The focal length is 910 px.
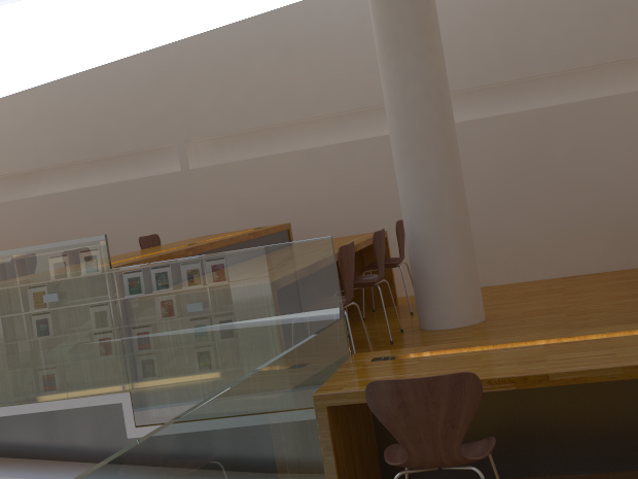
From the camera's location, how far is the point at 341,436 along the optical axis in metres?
3.58

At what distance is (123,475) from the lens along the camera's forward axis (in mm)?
2313

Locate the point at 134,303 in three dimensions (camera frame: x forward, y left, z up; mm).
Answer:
(4349, 886, -306)

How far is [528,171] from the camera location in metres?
7.50

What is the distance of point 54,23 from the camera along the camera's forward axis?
28.0 feet

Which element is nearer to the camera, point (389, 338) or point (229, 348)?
point (229, 348)

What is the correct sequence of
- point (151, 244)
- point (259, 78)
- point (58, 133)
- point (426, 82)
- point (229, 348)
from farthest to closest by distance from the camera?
point (58, 133), point (259, 78), point (151, 244), point (426, 82), point (229, 348)

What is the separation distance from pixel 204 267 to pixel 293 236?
12.4 ft

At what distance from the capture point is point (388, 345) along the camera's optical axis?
558 cm

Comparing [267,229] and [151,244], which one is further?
[151,244]

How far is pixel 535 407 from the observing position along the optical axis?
398 centimetres

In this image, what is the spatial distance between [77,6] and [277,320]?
17.6 ft

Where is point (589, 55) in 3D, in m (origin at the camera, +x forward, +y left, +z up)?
(7.32, -2.14, 1.47)

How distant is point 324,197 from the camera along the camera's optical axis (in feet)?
26.0

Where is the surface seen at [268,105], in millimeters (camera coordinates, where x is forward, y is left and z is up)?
(7979, 449, 1177)

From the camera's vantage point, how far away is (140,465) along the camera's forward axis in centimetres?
239

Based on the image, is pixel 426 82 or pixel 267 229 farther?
pixel 267 229

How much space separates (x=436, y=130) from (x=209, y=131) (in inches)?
115

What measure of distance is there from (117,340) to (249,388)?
4.85 feet

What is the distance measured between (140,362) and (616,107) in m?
4.65

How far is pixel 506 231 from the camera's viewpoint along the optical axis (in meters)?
7.59

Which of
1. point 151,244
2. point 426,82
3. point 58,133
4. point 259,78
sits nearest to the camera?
point 426,82

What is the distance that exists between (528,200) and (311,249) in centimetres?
378
